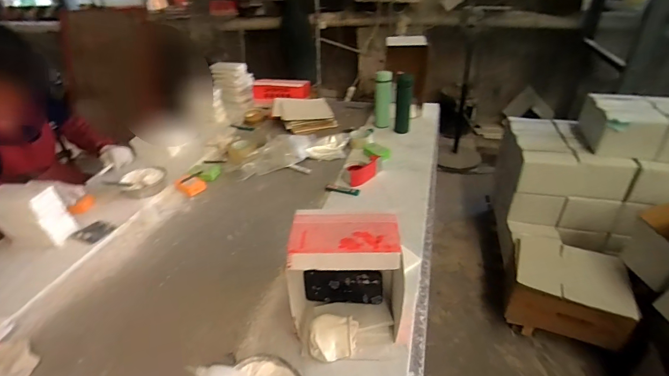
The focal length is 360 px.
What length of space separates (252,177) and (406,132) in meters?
0.691

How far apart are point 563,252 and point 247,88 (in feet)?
5.669

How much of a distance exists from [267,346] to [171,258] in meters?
0.397

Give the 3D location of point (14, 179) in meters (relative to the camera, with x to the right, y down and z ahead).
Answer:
(-1.060, -0.027, 1.184)

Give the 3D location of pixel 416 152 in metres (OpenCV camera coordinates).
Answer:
(0.314, -0.136, 1.363)

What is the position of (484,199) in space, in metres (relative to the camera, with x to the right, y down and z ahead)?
(1.018, 0.077, 2.405)

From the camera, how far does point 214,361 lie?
686 millimetres

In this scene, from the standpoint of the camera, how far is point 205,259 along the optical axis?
0.924m

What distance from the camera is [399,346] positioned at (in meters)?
0.695

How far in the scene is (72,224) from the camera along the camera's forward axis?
3.344ft

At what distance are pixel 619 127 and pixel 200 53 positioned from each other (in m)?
2.472

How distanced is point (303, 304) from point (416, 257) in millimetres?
322

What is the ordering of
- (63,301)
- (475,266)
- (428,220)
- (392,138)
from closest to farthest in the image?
(63,301), (428,220), (392,138), (475,266)

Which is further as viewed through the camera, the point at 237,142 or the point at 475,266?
the point at 475,266

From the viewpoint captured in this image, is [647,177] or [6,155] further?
[647,177]

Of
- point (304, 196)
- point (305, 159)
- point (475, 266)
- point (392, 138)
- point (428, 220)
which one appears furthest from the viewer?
point (475, 266)

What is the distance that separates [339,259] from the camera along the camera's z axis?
1.833 ft

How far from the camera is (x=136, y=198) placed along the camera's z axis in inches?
45.52

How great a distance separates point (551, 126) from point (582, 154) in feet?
0.775

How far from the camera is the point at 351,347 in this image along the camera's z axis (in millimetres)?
673

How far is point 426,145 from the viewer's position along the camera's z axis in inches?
56.21

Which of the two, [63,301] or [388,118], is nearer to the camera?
[63,301]

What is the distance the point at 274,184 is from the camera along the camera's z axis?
4.045ft
